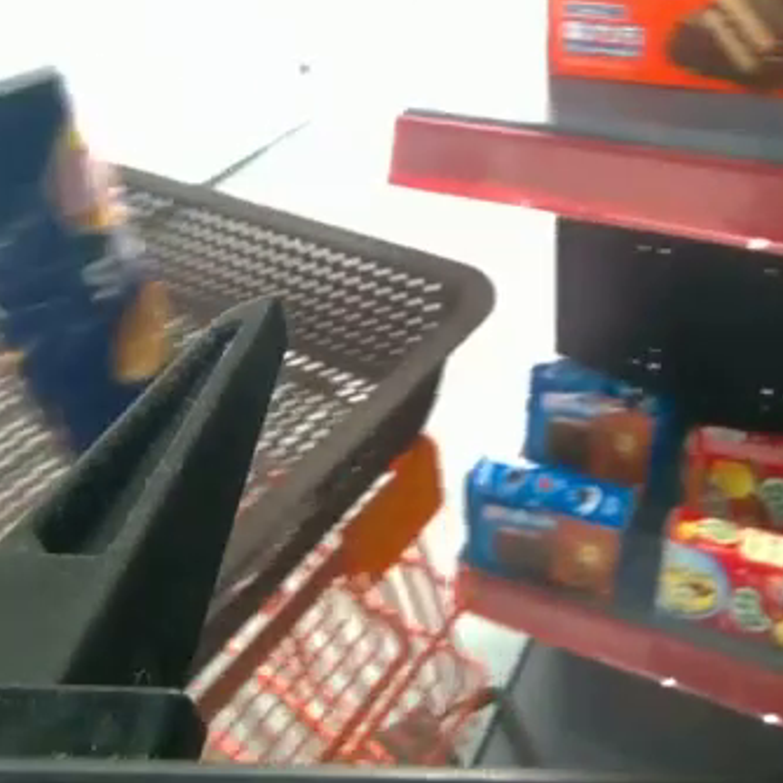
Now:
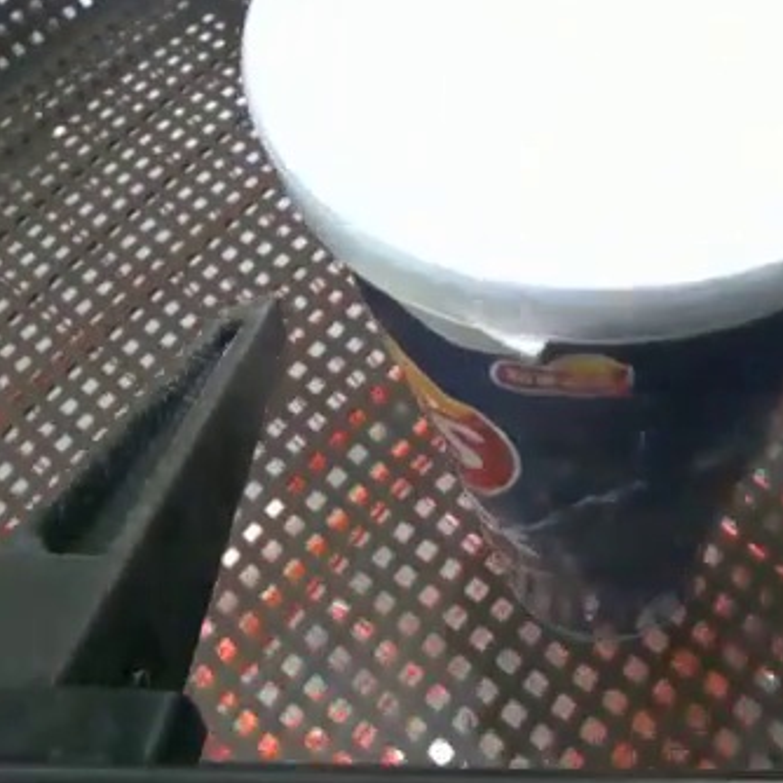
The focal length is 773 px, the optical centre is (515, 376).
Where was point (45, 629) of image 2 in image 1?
on the gripper
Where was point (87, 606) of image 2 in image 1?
on the gripper
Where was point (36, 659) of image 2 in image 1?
on the gripper
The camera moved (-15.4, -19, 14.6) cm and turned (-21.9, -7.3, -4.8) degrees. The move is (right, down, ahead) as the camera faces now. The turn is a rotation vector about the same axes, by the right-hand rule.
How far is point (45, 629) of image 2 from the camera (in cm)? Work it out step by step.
In image 1: it moves with the camera, so can't triangulate
Depth by eye ≈ 6.7 cm
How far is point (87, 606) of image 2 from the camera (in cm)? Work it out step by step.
In image 1: it moves with the camera, so can't triangulate
Depth by eye ≈ 7.0 cm
